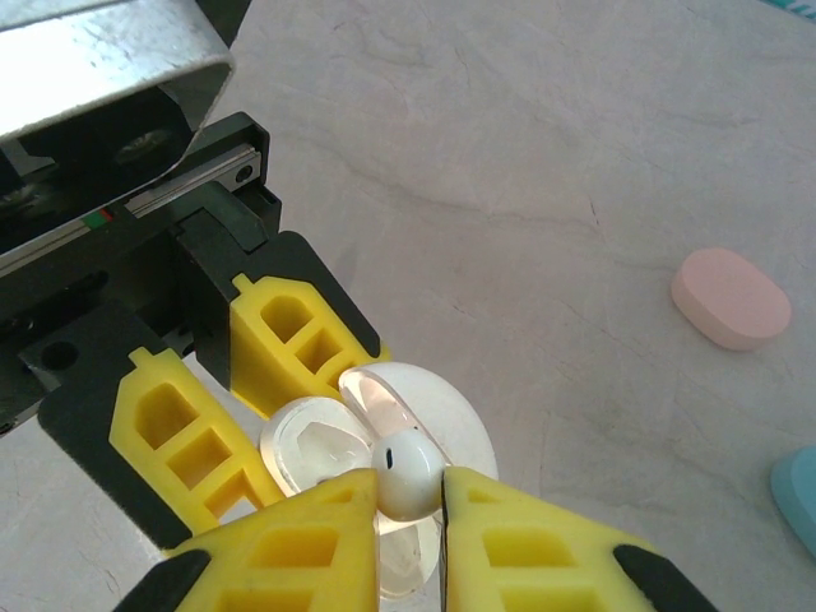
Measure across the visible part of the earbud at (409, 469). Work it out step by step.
True span ~ 1.5 cm
Opposite edges: (403, 430), (417, 519)
Span in the image = sqrt((417 - 403)**2 + (519 - 430)**2) = 90 px
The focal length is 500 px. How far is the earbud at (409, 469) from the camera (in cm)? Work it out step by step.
Distance = focal length * true span / span in the image = 500 * 1.5 / 90 = 8.3 cm
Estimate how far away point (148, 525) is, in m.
0.092
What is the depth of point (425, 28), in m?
0.438
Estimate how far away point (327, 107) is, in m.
0.405
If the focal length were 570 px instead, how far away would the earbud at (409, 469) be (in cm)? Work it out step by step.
Distance = focal length * true span / span in the image = 570 * 1.5 / 90 = 9.5 cm
